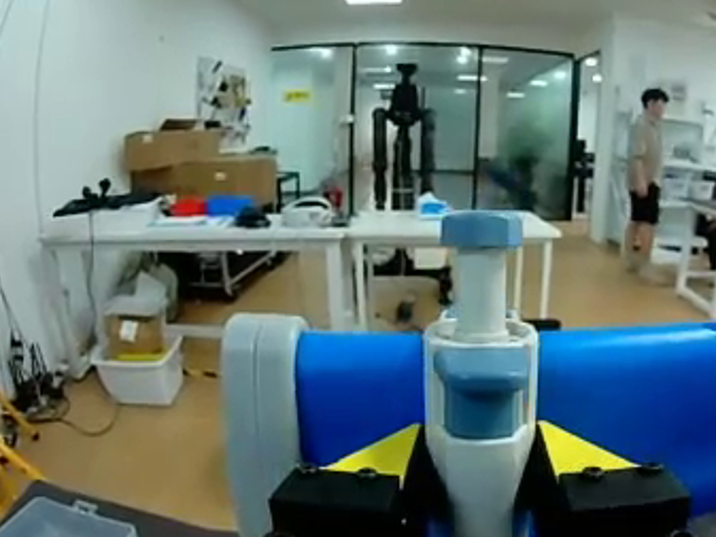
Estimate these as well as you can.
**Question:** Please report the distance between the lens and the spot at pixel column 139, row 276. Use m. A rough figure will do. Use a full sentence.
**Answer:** The spot at pixel column 139, row 276 sits 2.5 meters from the camera.

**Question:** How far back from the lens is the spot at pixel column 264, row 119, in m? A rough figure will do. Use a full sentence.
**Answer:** Seen from the camera, the spot at pixel column 264, row 119 lies at a depth of 5.5 meters.

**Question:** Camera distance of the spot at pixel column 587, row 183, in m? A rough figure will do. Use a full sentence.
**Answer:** Looking through the camera, the spot at pixel column 587, row 183 is about 5.1 meters away.

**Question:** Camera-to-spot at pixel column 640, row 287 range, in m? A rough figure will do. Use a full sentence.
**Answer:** By my estimate, the spot at pixel column 640, row 287 is 2.9 meters from the camera.

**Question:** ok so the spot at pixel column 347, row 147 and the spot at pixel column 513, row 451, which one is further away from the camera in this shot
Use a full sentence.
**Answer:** Seen from the camera, of the spot at pixel column 347, row 147 and the spot at pixel column 513, row 451 the further one is the spot at pixel column 347, row 147.

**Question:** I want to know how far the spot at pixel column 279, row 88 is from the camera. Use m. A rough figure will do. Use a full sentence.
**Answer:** The camera is separated from the spot at pixel column 279, row 88 by 5.6 meters.

